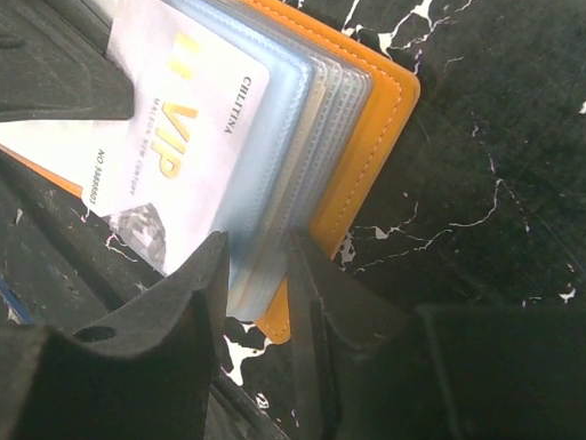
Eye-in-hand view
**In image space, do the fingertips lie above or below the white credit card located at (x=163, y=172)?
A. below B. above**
A

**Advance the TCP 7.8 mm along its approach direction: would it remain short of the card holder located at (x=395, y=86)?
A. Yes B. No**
A

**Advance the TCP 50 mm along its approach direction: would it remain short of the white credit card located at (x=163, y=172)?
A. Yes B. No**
B

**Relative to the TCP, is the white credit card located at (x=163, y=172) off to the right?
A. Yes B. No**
B

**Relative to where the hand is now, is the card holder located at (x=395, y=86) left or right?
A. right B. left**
A

